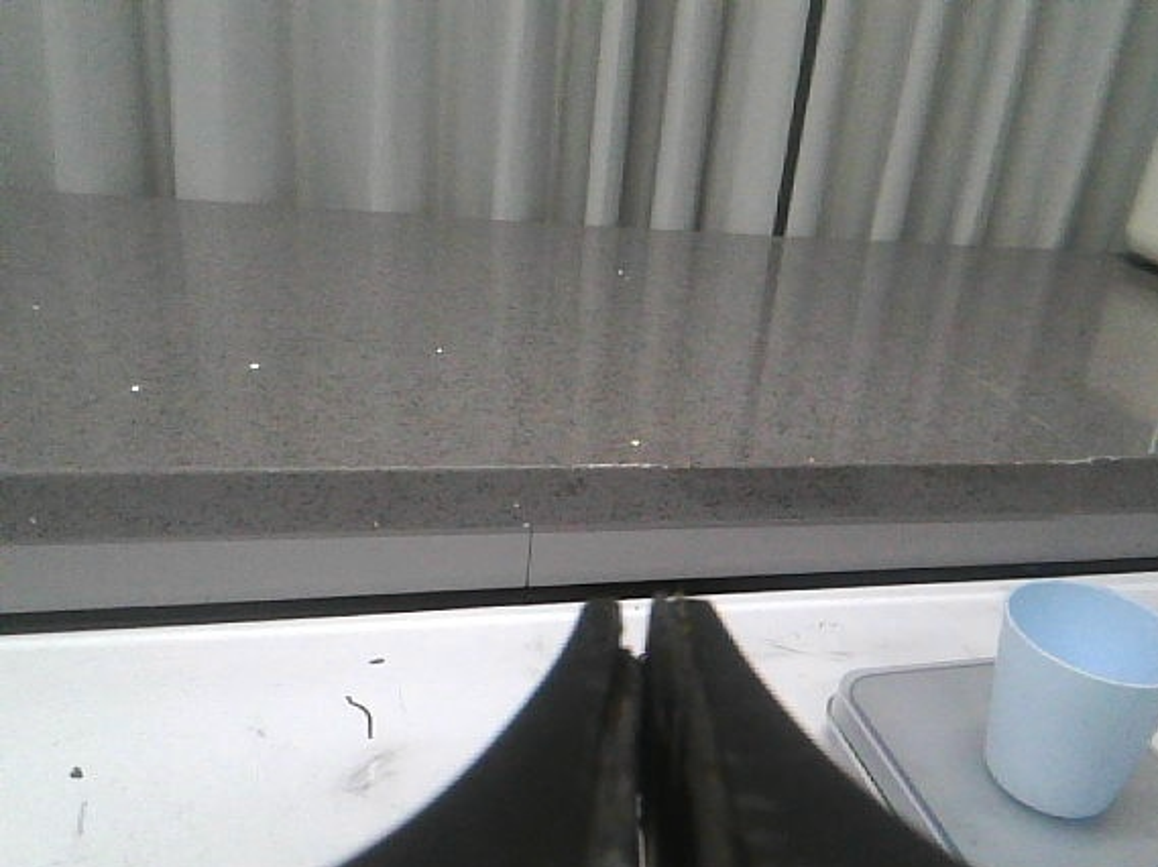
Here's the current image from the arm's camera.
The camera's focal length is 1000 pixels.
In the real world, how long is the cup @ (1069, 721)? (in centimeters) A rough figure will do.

10 centimeters

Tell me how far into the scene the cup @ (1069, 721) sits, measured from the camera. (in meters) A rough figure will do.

0.41 meters

